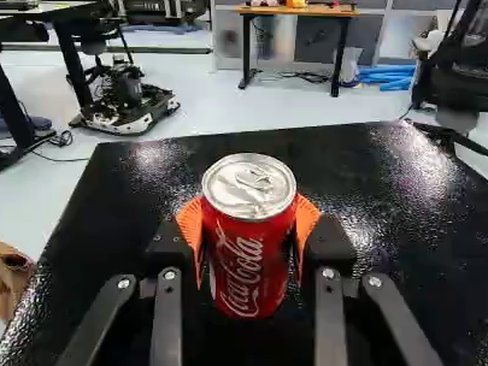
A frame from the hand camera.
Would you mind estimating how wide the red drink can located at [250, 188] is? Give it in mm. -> Approximately 45 millimetres.
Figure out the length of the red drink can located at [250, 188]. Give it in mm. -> Looks like 109 millimetres.
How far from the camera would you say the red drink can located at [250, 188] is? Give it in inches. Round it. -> Estimated at 6 inches.
